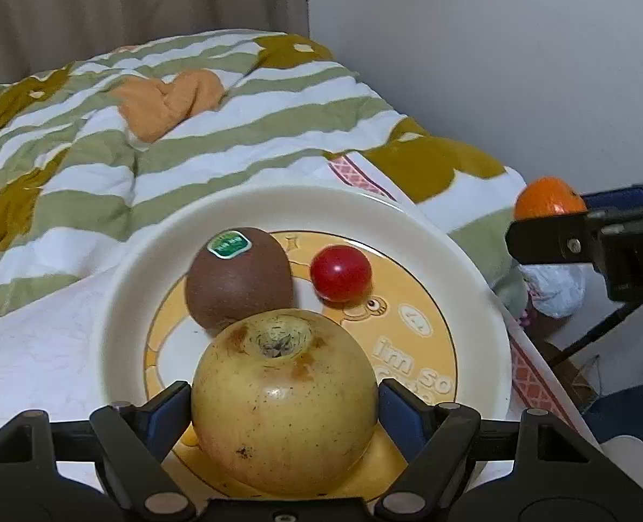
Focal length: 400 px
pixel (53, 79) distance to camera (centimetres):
78.2
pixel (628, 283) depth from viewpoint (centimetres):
8.3
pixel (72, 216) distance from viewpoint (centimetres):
43.9
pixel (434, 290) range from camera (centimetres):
22.8
